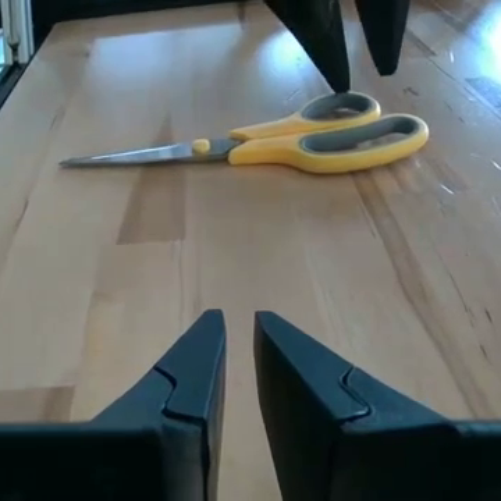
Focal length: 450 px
Relative to where the gripper currently aims, the scissors lies 0.047 meters to the right and 0.027 meters up.
In the gripper's forward direction, the gap from the tips to the scissors measures 0.144 meters.
